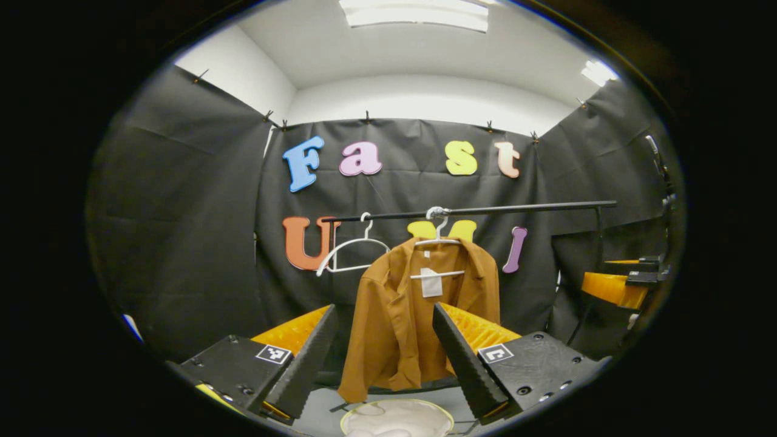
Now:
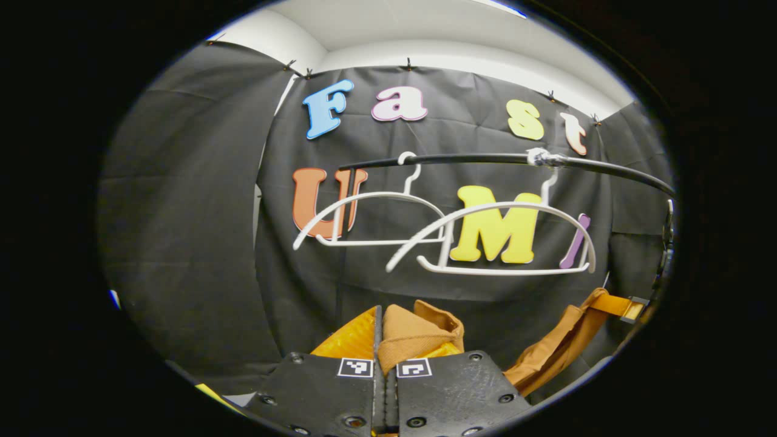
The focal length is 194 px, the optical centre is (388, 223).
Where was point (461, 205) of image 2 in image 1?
[411, 237]
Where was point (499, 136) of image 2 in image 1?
[439, 178]
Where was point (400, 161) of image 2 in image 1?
[362, 219]
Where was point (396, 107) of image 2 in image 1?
[357, 162]
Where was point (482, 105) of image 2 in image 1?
[425, 151]
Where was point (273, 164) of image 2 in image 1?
[265, 212]
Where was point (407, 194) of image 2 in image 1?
[368, 238]
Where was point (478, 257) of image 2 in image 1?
hidden
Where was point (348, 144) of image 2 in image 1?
[323, 196]
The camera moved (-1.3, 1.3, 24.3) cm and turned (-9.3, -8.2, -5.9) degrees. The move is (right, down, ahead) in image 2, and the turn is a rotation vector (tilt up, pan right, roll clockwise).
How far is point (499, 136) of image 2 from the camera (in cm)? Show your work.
In image 1: (439, 178)
Lens distortion: too large to triangulate
Depth ≈ 58.3 cm
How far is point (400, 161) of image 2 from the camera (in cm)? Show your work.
In image 1: (362, 219)
Lens distortion: too large to triangulate
Depth ≈ 34.6 cm
